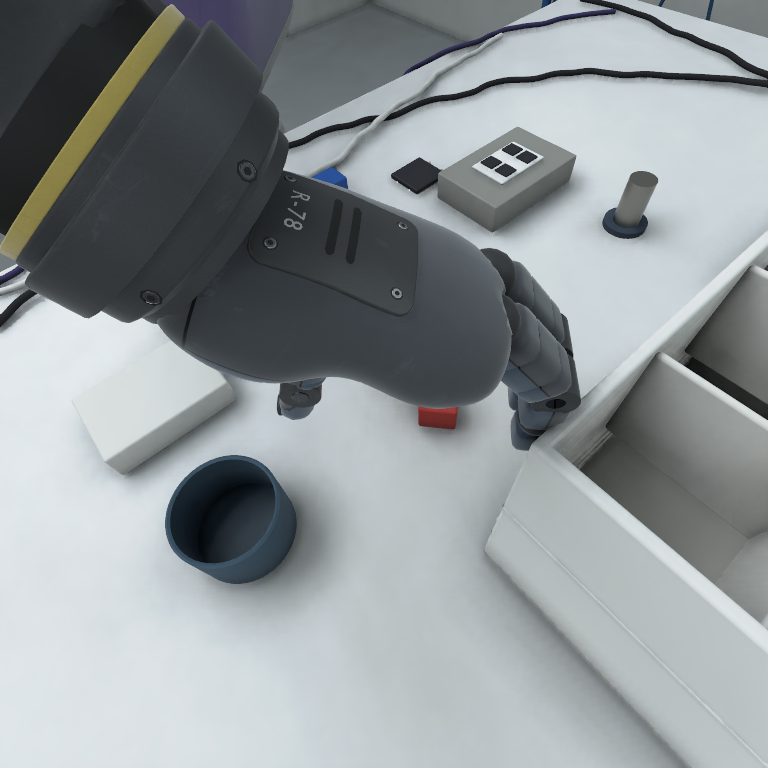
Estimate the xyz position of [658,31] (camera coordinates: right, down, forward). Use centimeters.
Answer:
(39.4, -50.5, 67.8)

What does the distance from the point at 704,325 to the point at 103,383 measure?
16.01 inches

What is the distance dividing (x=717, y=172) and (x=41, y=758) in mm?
731

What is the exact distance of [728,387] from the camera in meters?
0.343

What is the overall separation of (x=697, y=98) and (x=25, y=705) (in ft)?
2.801

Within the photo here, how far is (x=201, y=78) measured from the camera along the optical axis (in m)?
0.078

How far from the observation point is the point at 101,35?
74mm

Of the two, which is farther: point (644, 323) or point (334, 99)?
point (334, 99)

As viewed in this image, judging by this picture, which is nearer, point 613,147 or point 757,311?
point 757,311

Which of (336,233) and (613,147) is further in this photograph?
(613,147)

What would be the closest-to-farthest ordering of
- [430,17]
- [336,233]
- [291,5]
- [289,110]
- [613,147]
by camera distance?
[336,233] → [613,147] → [291,5] → [289,110] → [430,17]

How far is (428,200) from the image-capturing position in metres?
0.504

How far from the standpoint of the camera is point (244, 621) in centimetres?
29.3

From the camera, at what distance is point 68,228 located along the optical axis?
0.076 meters

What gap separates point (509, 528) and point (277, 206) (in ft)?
0.642

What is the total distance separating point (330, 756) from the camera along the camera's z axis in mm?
254

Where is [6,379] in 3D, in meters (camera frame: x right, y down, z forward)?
(-0.326, -0.004, 0.409)

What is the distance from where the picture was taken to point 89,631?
0.969 ft

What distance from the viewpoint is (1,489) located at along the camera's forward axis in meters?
0.352

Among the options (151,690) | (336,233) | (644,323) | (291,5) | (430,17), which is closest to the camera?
(336,233)

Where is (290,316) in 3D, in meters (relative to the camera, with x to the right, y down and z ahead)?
(-0.020, -0.014, 0.102)

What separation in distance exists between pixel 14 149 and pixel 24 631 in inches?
13.41

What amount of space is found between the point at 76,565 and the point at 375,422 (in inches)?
8.87
